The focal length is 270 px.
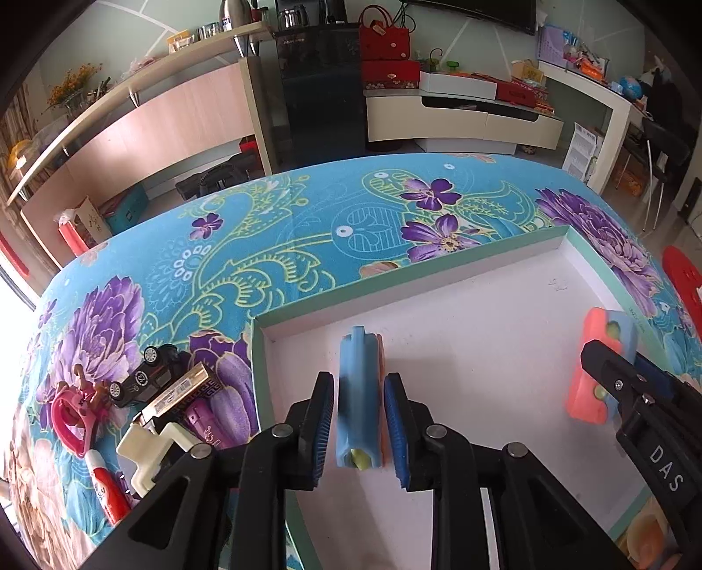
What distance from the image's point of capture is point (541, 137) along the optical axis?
1.125 m

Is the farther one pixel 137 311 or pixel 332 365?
pixel 137 311

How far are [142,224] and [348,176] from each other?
30.8cm

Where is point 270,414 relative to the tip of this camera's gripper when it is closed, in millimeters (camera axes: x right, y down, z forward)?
(-47, 23, 5)

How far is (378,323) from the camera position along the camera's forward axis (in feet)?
0.600

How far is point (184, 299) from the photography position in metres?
0.205

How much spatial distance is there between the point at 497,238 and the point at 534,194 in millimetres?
124

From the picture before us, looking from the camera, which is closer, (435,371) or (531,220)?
(435,371)

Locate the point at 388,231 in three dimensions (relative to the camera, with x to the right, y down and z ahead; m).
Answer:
(0.029, -0.070, 0.233)

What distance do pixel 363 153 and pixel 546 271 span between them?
1.124 metres

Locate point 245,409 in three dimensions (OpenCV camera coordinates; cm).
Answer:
(-7.3, 6.6, 15.7)

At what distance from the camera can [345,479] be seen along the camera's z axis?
0.419 ft

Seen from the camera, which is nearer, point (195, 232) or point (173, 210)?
point (195, 232)

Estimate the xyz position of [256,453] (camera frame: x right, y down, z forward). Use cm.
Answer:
(-2.9, 4.3, 6.8)

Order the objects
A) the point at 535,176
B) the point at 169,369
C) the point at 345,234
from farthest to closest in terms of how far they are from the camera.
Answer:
the point at 535,176 > the point at 345,234 > the point at 169,369

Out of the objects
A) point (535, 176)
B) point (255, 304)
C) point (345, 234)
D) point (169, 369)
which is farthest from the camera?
point (535, 176)

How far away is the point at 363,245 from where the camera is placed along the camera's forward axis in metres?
0.225

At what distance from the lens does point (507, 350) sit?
162 mm

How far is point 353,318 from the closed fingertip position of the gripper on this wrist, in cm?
6.3

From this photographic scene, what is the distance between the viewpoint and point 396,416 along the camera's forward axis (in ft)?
0.300

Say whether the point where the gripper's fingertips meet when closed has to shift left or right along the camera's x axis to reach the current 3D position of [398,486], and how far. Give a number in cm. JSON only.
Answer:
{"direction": "right", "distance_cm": 2.3}

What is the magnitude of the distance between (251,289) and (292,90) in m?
1.037

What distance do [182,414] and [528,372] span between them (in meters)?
0.240

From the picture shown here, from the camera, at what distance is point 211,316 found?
0.196 metres

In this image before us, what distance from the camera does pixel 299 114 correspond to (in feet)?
2.884

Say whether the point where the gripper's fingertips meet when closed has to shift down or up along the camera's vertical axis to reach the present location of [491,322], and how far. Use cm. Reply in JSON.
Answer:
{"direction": "up", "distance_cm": 2.5}

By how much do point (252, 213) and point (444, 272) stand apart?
20.1 cm
